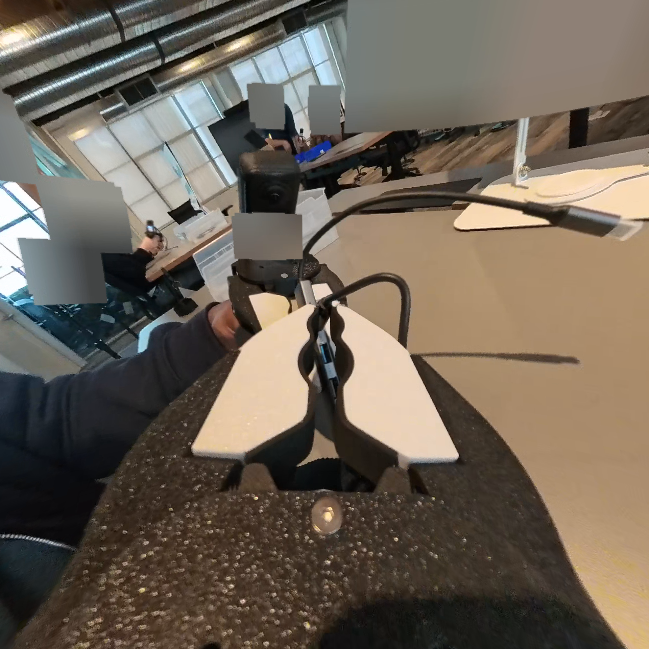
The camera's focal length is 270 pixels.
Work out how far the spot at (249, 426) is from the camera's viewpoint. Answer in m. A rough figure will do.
0.07
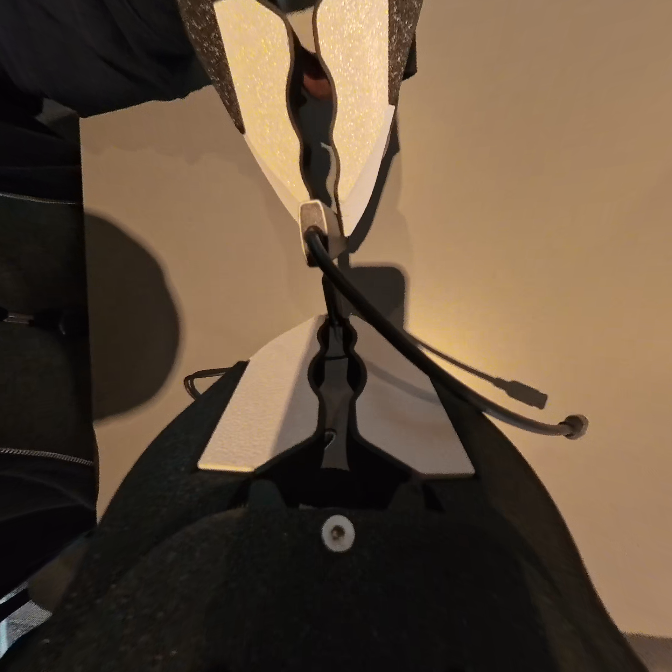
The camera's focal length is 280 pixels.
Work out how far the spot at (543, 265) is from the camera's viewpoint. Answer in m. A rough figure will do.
0.19
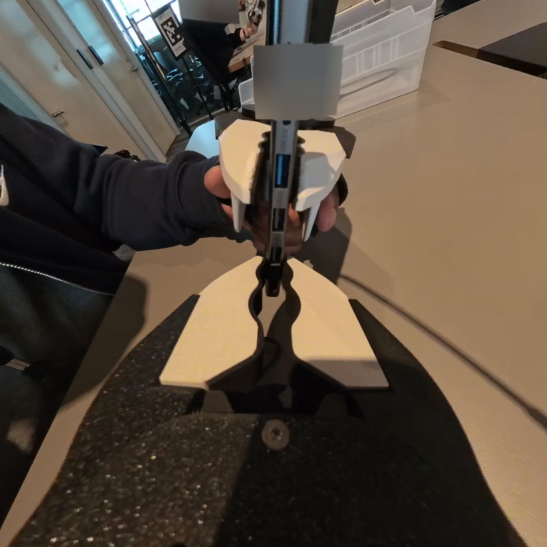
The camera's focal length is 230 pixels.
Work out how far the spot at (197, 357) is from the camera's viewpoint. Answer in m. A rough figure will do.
0.07
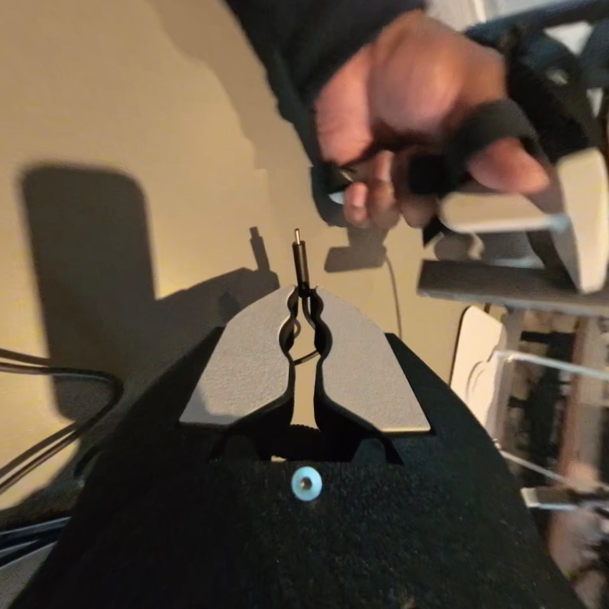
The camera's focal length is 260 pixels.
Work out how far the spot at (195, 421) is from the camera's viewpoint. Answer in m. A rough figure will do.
0.06
